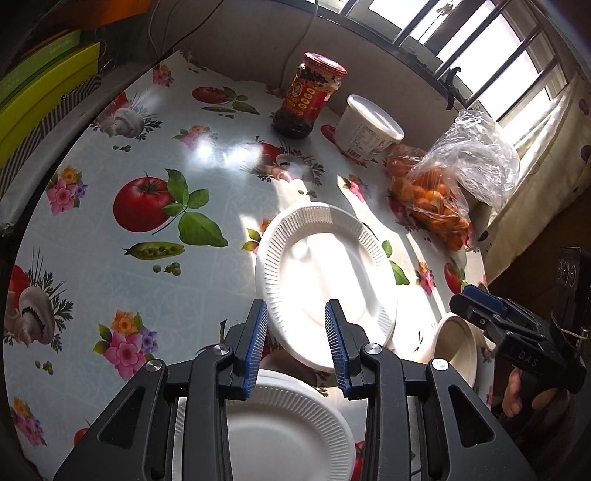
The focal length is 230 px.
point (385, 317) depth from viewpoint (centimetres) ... 24
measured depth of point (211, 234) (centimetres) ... 21
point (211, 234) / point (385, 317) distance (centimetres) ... 21
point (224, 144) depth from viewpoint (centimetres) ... 27
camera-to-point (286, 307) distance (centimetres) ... 19
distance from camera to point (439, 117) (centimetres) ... 45
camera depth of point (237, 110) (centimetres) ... 31
